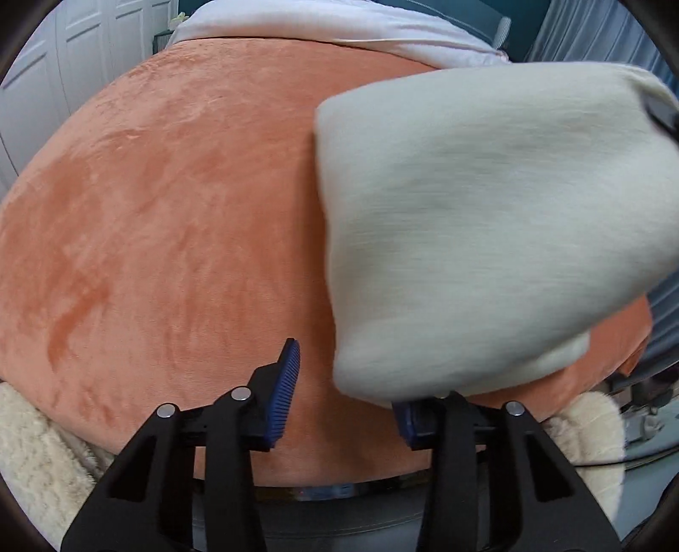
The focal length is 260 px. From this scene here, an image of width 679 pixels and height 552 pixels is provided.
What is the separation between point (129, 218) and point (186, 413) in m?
0.188

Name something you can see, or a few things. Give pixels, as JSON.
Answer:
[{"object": "fluffy cream throw", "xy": [34, 450]}]

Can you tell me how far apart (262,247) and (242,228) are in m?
0.025

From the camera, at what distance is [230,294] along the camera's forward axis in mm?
162

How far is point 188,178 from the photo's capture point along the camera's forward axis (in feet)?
0.668

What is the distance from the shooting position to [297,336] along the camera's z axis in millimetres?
159

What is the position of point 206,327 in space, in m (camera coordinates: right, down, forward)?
(-0.083, 0.032, 0.148)

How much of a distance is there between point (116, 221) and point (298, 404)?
0.212 m

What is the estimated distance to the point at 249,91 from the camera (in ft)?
1.040

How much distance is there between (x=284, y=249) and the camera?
7.39 inches

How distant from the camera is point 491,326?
0.067 meters

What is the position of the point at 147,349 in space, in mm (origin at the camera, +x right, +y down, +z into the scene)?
(-122, 47, 130)

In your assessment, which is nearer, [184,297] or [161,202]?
[184,297]

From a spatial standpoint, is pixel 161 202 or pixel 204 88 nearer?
pixel 161 202

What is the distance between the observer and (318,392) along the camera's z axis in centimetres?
14.7

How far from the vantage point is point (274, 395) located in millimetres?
81

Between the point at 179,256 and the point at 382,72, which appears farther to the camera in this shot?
the point at 382,72

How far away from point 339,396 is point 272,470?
63 mm
